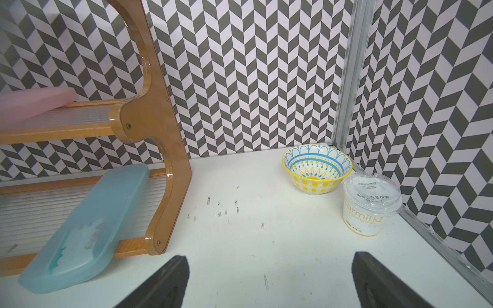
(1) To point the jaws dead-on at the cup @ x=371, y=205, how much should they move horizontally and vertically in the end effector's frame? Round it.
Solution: To line the gripper up with the cup @ x=371, y=205 in its own frame, it should move 14 centimeters right and 6 centimeters down.
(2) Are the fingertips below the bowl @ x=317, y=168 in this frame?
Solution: Yes.
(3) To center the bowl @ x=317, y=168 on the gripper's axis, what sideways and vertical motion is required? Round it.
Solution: Move the gripper 12 centimeters right and 9 centimeters down.
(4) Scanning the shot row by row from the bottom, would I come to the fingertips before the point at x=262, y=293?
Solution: No.
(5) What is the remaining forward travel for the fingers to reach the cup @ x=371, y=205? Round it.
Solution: It's 11 centimeters.
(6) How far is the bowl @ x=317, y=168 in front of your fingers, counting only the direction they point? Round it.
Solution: Looks like 26 centimeters.
